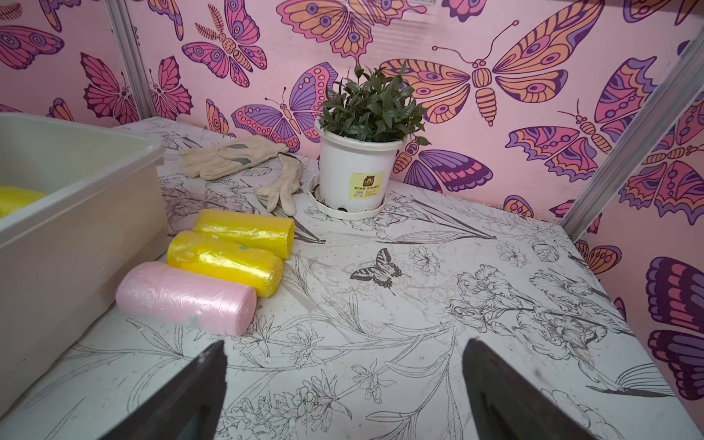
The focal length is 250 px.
Relative to the jaws, the side-to-side position of the off-white storage box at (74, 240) is 22 centimeters left.
Compared with the jaws, the pink roll at (162, 292) is off to the left.
From the end effector fingertips to the yellow roll at (201, 254) it is 26 centimeters.
